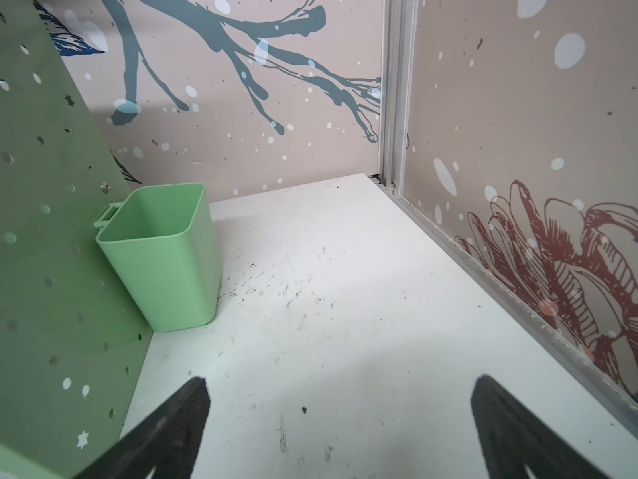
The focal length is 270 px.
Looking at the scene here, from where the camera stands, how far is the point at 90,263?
0.671 ft

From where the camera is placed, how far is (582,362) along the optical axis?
0.794 ft

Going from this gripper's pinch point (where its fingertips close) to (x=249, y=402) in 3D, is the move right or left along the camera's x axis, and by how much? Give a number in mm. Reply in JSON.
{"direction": "left", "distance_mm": 59}

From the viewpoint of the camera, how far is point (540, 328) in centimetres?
27.8

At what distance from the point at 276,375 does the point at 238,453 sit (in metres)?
0.05

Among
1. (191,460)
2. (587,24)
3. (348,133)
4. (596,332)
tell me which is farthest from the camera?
(348,133)

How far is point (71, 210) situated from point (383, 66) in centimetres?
44.6

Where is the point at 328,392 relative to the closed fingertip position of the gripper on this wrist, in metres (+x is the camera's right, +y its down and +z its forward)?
(-0.001, 0.059, 0.111)

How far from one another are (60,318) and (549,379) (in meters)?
0.34

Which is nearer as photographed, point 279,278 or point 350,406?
point 350,406

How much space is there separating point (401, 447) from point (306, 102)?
44.3cm

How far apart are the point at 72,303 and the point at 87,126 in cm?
13.3

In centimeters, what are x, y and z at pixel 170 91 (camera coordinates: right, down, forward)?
(-21.1, -19.8, 40.2)

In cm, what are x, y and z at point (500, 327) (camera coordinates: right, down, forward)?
(16.6, 7.5, 23.2)

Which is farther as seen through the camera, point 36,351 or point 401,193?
point 401,193

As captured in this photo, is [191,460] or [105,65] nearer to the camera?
[191,460]

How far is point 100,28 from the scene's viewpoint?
355 millimetres

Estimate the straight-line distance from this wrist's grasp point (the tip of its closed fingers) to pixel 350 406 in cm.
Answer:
12.2

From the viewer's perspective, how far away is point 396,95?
0.44 m

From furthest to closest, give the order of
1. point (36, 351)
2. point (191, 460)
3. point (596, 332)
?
1. point (596, 332)
2. point (36, 351)
3. point (191, 460)

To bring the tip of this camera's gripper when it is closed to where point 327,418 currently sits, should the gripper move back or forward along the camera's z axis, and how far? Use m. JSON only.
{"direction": "forward", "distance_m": 0.098}

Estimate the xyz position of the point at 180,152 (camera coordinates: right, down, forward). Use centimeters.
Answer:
(-21.7, -12.8, 44.3)

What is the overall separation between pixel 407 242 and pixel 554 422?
20.8cm

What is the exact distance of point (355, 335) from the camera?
243 millimetres

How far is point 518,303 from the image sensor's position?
30.4 cm

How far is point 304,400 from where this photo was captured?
0.671 feet

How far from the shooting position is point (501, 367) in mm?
205
